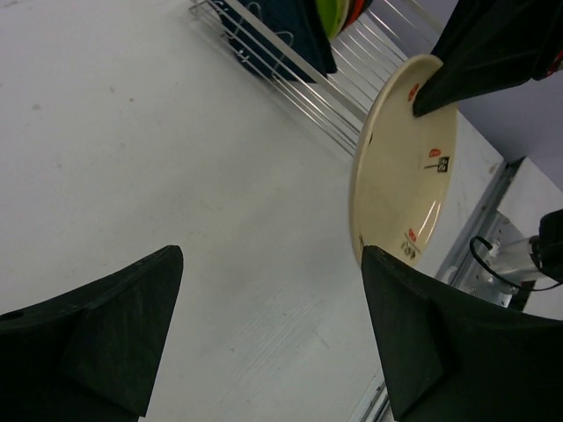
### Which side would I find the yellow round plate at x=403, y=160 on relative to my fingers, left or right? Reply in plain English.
Compared with the jaws, the yellow round plate at x=403, y=160 is off to the right.

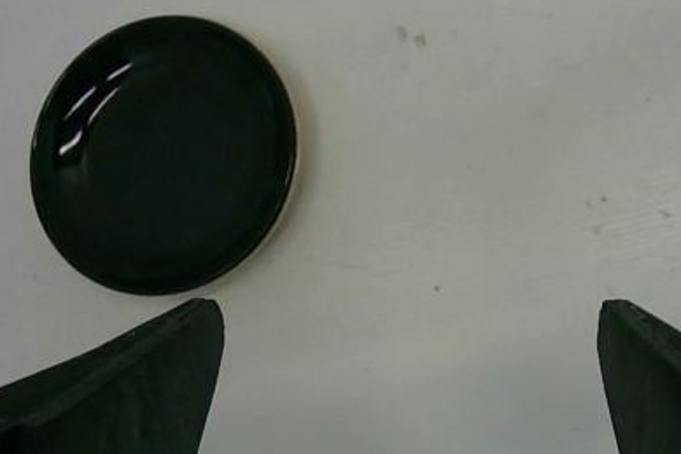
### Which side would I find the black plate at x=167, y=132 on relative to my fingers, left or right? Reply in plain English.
Compared with the jaws, the black plate at x=167, y=132 is off to the left.

